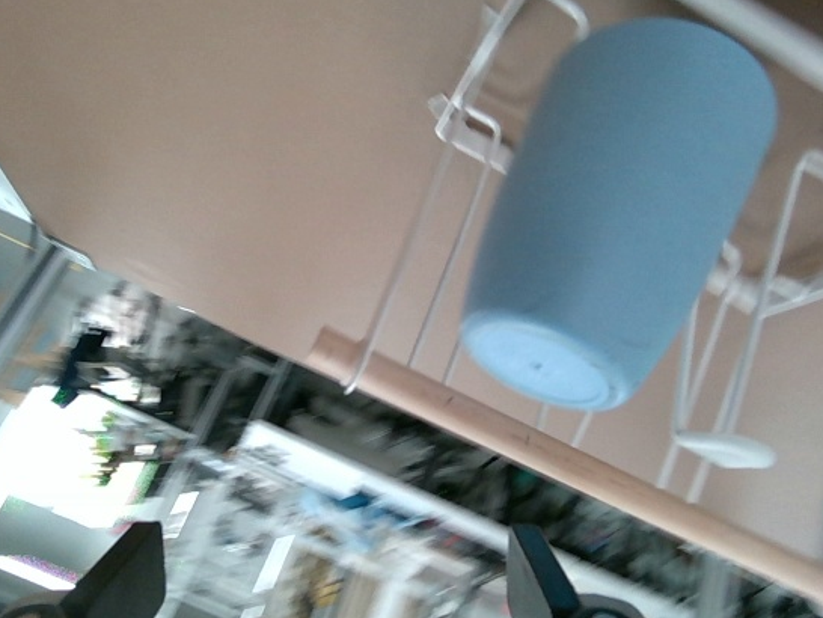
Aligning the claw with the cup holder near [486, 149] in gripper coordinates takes 74 millimetres right and 153 millimetres up.
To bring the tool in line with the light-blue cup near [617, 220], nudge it right.
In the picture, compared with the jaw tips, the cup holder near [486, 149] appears higher.
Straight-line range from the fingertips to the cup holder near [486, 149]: 247 millimetres.
